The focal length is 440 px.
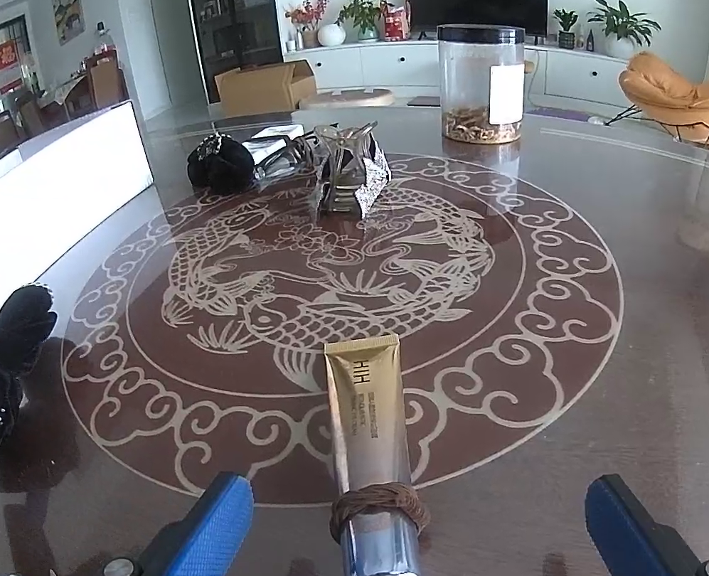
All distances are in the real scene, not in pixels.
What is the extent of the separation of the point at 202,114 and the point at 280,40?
0.904m

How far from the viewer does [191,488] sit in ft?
0.489

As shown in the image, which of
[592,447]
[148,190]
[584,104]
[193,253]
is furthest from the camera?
[584,104]

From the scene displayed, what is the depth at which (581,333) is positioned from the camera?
18.4cm

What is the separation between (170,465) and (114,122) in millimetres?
385

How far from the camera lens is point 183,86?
157.33 inches

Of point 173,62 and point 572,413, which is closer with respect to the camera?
point 572,413

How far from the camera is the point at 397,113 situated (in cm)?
52.8

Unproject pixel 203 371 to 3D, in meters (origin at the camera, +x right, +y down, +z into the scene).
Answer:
(-0.074, 0.038, 0.200)

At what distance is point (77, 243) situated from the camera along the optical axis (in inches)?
14.74

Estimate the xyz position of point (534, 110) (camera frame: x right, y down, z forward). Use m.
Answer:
(0.999, -1.075, 2.265)

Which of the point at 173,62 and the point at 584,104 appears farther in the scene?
the point at 173,62

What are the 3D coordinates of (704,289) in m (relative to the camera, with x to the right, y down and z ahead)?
(0.203, -0.007, 0.198)

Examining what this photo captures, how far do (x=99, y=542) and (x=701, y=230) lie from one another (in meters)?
0.407

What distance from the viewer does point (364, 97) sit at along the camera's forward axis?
8.585 ft

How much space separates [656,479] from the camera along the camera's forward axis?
4.70 inches

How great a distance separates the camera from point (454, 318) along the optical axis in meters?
0.205

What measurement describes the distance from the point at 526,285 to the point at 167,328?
19.8 centimetres

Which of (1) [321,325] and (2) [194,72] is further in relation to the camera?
(2) [194,72]

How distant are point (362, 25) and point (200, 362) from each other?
311.2cm

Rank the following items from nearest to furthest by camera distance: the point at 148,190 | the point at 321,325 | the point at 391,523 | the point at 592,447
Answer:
the point at 391,523
the point at 592,447
the point at 321,325
the point at 148,190

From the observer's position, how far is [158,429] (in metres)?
0.175

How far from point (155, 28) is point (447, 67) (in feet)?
15.464
